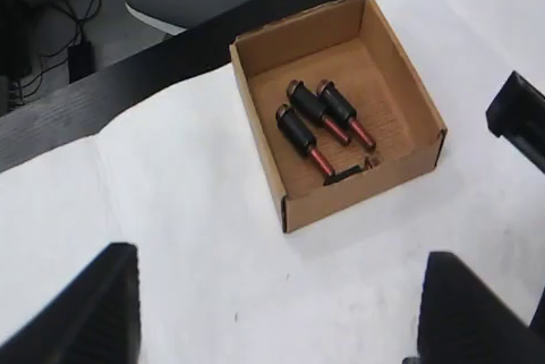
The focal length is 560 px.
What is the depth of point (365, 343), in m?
0.38
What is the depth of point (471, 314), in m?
0.10
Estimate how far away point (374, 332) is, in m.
0.39
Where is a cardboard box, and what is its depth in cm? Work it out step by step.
Position in the image: (342, 41)
Opposite edges: (301, 13), (370, 196)
Apparent span = √((370 − 301)² + (196 − 13)²) = 196 px
Actual span ≈ 17.1 cm
Depth = focal length × actual span / apparent span = 560 × 17.1 / 196 = 48.9 cm
